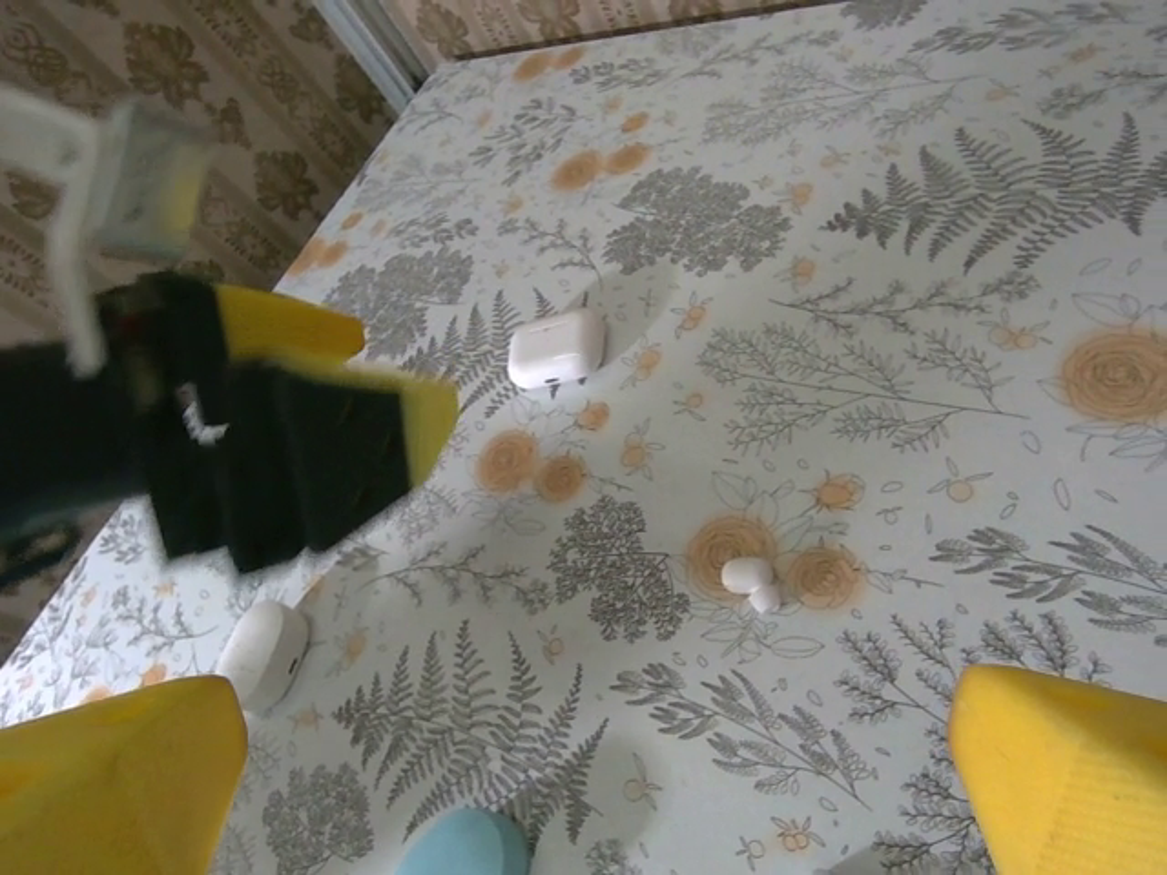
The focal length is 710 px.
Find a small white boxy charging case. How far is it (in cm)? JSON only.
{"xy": [557, 349], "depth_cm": 40.4}
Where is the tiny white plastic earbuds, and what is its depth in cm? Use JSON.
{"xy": [748, 580], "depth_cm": 29.6}
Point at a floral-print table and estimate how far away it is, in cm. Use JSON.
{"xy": [949, 274], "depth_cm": 33.9}
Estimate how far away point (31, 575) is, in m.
0.244
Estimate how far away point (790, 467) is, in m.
0.326
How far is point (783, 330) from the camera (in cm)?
36.6
